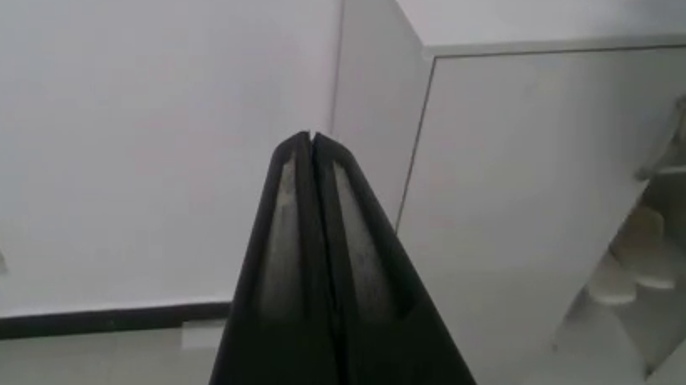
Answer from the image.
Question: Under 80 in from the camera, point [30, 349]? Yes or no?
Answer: yes

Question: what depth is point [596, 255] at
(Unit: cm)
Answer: 64.8 cm

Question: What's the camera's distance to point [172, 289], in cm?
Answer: 99.2 cm

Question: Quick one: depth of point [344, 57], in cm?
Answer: 67.4 cm

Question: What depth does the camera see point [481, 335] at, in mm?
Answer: 726 mm

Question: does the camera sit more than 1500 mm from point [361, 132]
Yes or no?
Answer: no

